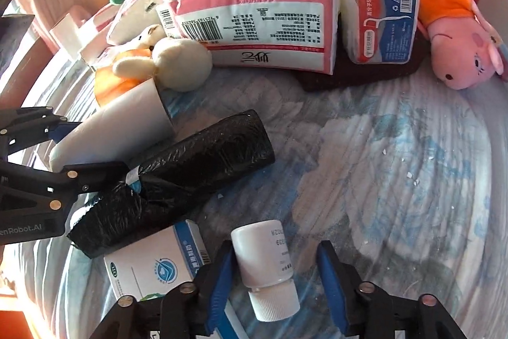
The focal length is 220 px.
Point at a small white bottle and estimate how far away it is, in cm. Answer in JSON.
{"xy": [264, 266], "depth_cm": 9.9}
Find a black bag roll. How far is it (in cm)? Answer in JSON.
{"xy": [197, 174], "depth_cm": 11.3}
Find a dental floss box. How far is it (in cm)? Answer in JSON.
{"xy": [384, 16], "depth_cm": 10.6}
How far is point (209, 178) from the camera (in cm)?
11.6
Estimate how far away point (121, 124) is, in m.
0.109
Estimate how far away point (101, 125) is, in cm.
10.3
